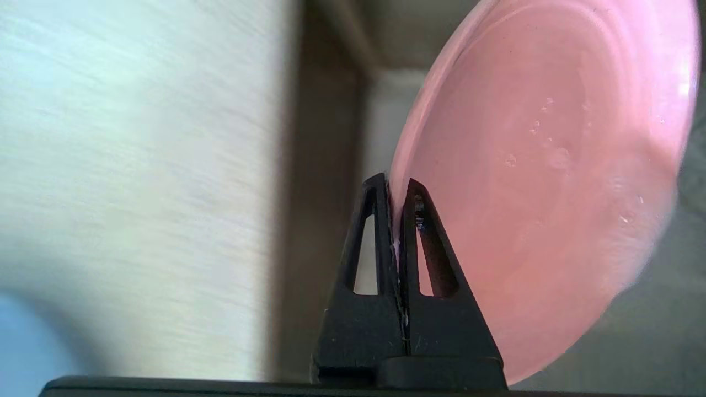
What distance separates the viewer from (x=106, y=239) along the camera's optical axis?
210 millimetres

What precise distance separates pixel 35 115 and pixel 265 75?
0.477ft

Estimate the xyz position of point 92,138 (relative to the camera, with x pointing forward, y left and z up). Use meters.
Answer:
(0.206, 0.152, 0.037)

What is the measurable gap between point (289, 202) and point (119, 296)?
0.115m

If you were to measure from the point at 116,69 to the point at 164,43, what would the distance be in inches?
1.29

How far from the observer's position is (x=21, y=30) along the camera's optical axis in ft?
0.683

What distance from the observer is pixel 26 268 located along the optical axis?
0.717ft

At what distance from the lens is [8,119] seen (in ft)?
0.704

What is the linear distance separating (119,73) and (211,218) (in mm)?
98

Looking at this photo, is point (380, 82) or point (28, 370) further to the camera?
point (380, 82)

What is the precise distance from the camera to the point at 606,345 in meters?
0.369

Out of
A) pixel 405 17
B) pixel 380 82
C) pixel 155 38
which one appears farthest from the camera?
pixel 380 82

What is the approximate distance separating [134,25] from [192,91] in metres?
0.051

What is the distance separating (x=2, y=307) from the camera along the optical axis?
8.71 inches

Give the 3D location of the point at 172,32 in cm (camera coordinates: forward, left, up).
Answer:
(19.3, 9.9, 9.3)

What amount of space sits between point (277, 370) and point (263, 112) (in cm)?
16.1

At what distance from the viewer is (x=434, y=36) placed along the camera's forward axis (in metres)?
0.314

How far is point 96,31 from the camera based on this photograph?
20.1 cm

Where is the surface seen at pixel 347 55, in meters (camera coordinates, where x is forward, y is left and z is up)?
(0.339, 0.007, 0.139)

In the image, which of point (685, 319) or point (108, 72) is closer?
point (108, 72)

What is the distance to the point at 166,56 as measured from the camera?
0.640ft

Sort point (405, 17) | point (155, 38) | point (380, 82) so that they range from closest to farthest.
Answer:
point (155, 38), point (405, 17), point (380, 82)

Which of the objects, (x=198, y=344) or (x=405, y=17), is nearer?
(x=198, y=344)
